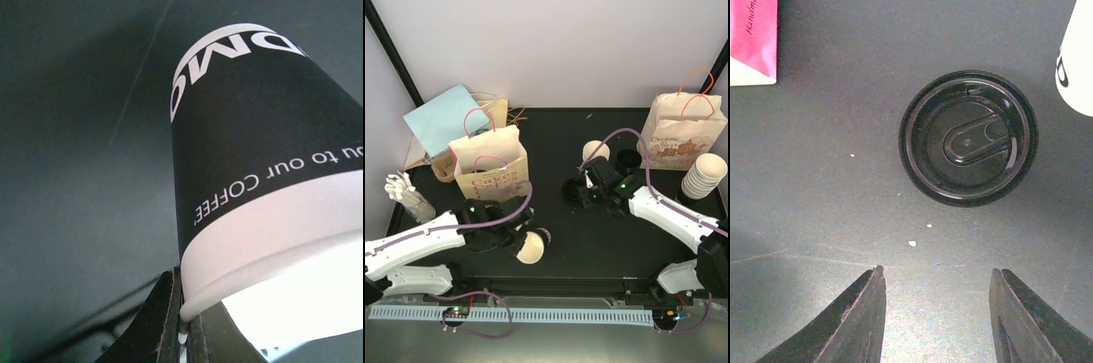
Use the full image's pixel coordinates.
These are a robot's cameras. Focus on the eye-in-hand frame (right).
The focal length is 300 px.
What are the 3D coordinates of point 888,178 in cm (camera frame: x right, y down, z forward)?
(-1.7, -0.2, 21.9)

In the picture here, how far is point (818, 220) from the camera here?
22.7 cm

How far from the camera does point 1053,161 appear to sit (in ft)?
0.642

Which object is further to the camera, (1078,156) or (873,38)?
(873,38)

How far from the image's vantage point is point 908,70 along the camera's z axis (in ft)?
0.737

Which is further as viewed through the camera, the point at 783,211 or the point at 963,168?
the point at 783,211

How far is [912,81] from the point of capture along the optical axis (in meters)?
0.223

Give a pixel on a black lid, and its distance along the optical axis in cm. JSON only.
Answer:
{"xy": [968, 138], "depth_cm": 20.3}

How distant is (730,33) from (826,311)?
20.7 cm

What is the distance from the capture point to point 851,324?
0.065 metres

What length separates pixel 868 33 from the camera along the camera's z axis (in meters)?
0.235

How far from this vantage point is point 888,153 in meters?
0.221

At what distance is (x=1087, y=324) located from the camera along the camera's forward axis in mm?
181

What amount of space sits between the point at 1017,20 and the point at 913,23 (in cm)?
7.8

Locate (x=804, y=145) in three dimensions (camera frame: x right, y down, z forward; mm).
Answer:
(-83, -28, 236)

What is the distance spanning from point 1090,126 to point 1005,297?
0.547 ft

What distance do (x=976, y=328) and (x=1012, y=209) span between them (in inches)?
3.28

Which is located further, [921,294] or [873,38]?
[873,38]
